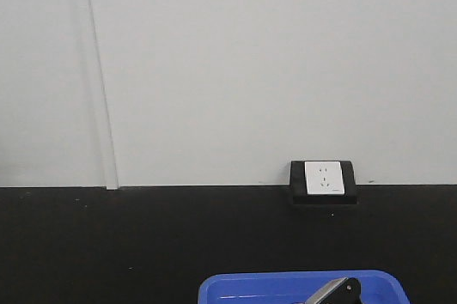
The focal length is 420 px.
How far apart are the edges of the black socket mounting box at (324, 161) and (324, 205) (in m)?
0.11
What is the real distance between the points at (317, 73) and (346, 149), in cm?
20.2
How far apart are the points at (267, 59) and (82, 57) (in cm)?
40.5
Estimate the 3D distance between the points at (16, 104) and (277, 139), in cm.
59.8
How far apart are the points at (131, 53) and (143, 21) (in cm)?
7.5
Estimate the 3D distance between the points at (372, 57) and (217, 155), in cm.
41.8
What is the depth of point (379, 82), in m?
0.95
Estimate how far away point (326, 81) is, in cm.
94.2
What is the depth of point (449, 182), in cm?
106.8
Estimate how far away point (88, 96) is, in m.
0.96
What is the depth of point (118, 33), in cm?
90.0
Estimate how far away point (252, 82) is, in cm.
94.1
